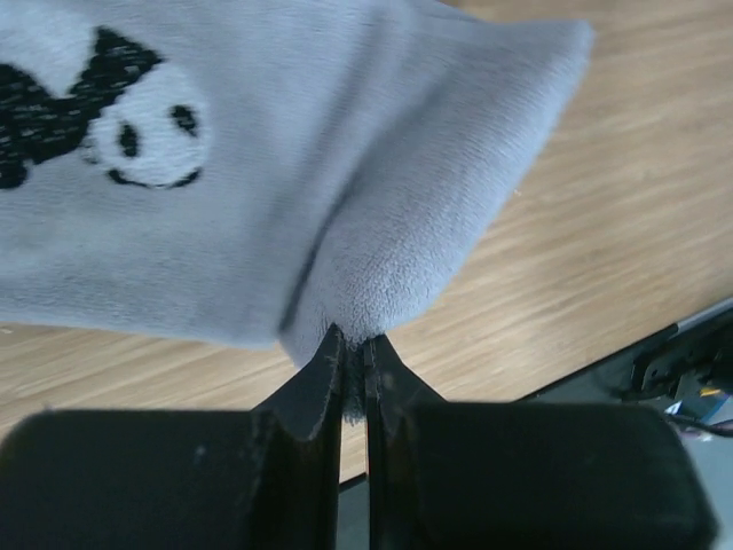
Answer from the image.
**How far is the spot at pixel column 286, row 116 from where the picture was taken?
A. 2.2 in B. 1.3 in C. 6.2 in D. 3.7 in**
C. 6.2 in

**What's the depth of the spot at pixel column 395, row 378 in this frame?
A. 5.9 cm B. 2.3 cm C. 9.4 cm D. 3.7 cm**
C. 9.4 cm

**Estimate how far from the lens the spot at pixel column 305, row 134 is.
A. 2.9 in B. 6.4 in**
B. 6.4 in

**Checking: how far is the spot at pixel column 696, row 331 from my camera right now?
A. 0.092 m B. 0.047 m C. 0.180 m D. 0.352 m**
D. 0.352 m

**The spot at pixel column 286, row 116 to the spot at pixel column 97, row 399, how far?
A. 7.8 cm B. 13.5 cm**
B. 13.5 cm

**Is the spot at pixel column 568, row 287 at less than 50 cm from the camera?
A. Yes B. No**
A. Yes

